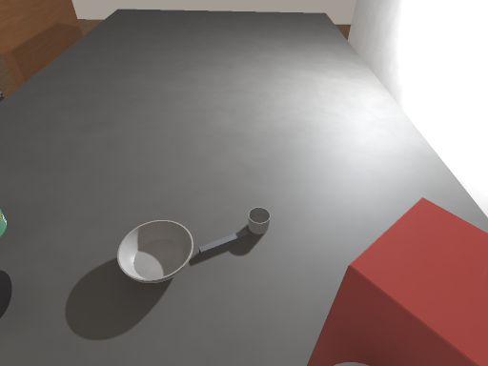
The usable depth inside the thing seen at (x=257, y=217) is 18 mm.
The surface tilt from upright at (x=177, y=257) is 89°.
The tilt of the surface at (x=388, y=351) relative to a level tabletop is 90°.
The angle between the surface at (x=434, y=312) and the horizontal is 0°.
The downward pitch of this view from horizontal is 41°.
